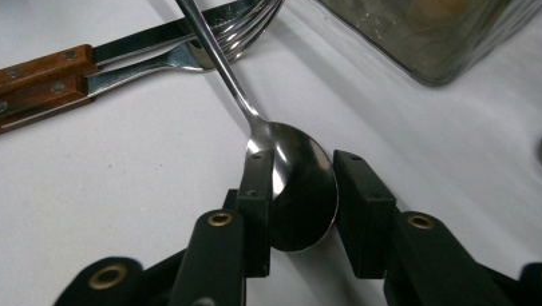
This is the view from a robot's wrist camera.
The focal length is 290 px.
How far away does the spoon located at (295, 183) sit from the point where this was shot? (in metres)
It's about 0.082 metres away.
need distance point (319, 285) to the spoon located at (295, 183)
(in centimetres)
The distance is about 4.1 centimetres.
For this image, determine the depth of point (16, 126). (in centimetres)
13.9 centimetres or so.
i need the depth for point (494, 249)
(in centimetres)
Estimated at 9.7 centimetres.
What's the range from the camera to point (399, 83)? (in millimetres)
The camera is 127 millimetres from point (399, 83).
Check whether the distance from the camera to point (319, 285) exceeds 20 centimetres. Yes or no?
No
